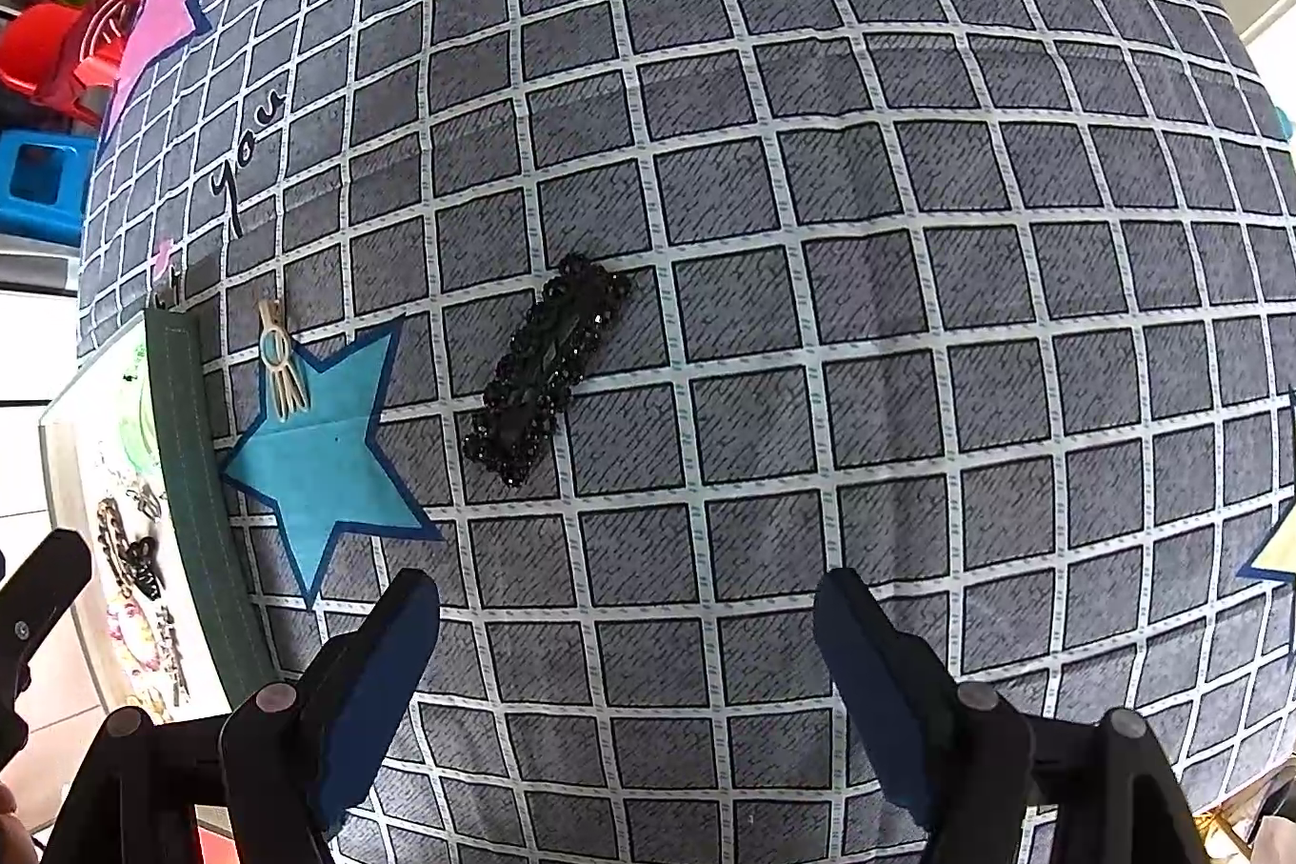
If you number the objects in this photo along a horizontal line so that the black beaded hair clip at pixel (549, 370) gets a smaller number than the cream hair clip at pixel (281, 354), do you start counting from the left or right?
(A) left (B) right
(B) right
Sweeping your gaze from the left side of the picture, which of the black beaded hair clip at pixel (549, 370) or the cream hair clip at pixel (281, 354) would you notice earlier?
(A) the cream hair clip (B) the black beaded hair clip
(A) the cream hair clip
